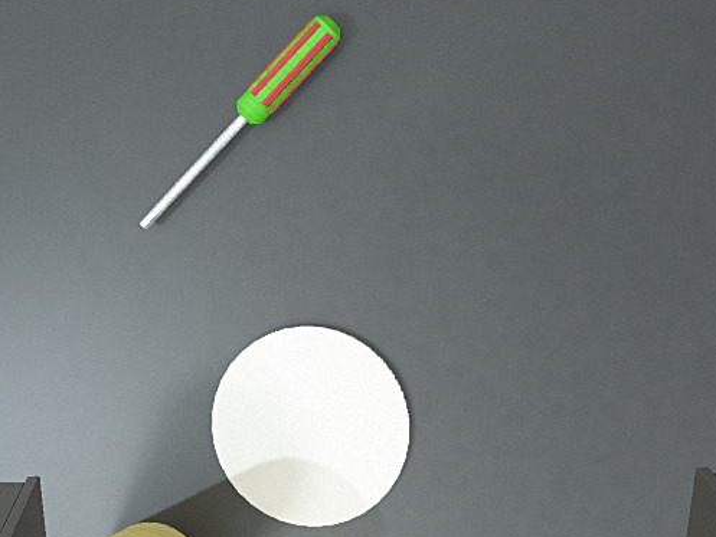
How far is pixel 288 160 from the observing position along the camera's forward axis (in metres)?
0.406

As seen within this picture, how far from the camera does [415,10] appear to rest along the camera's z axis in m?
0.398

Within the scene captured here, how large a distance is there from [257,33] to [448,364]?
0.172 metres

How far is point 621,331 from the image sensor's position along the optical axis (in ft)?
1.288

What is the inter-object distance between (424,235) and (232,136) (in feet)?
0.315

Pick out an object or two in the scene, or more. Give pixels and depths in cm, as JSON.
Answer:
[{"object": "screwdriver", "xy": [264, 95], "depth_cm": 39.1}, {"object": "coaster", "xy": [310, 426], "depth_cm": 40.4}]

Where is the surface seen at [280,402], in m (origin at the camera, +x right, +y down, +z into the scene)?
(-0.035, 0.060, 0.405)

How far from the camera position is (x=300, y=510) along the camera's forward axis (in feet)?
1.330

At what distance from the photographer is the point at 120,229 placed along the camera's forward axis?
41.5 centimetres

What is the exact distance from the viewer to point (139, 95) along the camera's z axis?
41.3cm

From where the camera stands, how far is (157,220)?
0.413 meters

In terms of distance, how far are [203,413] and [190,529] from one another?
5.4cm

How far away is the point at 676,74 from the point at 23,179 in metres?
0.297

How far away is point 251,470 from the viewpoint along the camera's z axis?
1.336 ft

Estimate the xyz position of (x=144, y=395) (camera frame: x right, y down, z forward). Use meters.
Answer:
(-0.100, 0.059, 0.416)
